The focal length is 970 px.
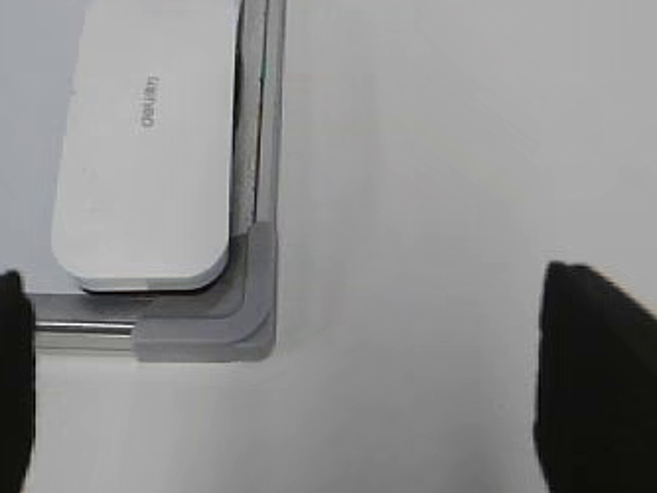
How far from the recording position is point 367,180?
0.380 meters

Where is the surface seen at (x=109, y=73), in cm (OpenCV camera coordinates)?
(-8.4, -6.6, 36.2)

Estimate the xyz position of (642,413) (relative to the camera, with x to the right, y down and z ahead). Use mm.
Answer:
(29, 15, 95)

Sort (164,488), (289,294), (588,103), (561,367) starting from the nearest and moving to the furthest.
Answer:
(561,367) → (164,488) → (289,294) → (588,103)

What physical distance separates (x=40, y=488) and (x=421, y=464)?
124mm

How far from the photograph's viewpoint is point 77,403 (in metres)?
0.337

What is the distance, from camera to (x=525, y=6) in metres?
0.423

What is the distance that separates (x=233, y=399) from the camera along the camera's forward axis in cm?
33.8

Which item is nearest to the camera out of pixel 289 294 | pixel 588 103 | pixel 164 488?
pixel 164 488

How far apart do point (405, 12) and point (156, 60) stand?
0.119m

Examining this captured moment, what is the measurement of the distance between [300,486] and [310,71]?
170mm

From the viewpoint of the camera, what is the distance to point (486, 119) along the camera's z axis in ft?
1.294

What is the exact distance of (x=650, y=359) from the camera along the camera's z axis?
0.097m

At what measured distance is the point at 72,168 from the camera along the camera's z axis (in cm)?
34.1

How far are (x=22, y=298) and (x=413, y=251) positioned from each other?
0.854 feet

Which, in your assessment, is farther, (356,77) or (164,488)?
(356,77)

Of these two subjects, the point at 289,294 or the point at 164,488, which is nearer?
the point at 164,488

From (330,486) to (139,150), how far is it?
0.132 m

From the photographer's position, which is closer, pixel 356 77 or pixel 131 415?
pixel 131 415

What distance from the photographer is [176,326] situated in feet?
1.101

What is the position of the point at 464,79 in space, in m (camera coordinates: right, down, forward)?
(0.057, -0.070, 0.404)

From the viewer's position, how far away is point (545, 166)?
1.261 feet

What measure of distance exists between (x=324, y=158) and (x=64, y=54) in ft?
0.397
